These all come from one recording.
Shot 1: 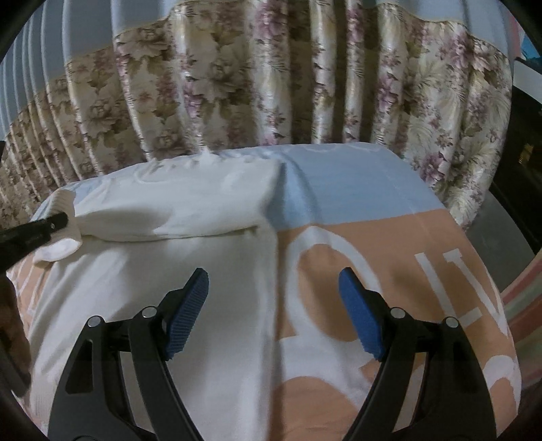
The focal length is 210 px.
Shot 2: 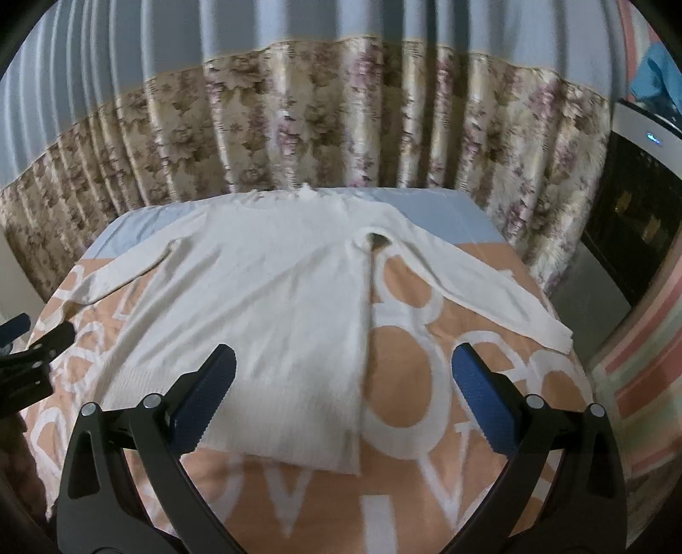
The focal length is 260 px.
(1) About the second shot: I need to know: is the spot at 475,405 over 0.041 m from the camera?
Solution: yes
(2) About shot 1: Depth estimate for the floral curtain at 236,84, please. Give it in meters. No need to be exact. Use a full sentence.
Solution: The estimated depth of the floral curtain at 236,84 from the camera is 0.52 m.
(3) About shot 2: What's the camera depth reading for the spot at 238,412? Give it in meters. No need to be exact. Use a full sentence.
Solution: The spot at 238,412 lies at roughly 0.23 m from the camera.
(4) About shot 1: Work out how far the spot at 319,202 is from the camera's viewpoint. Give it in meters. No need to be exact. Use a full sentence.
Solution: Looking through the camera, the spot at 319,202 is about 0.28 m away.
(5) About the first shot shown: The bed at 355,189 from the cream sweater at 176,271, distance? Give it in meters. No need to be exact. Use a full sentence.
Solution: A string stretched from the bed at 355,189 to the cream sweater at 176,271 would measure 0.27 m.
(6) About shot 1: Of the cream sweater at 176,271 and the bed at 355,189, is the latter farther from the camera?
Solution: yes
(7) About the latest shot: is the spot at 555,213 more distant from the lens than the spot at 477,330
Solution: yes
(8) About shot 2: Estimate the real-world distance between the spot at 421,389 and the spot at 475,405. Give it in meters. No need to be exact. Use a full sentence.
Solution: The spot at 421,389 and the spot at 475,405 are 0.19 m apart.
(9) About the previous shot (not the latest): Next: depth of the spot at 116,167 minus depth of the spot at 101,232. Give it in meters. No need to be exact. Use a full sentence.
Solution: Depth-wise, the spot at 116,167 exceeds the spot at 101,232 by 0.36 m.
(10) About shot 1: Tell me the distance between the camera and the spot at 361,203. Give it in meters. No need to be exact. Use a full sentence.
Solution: The z-distance from the camera to the spot at 361,203 is 0.27 m.
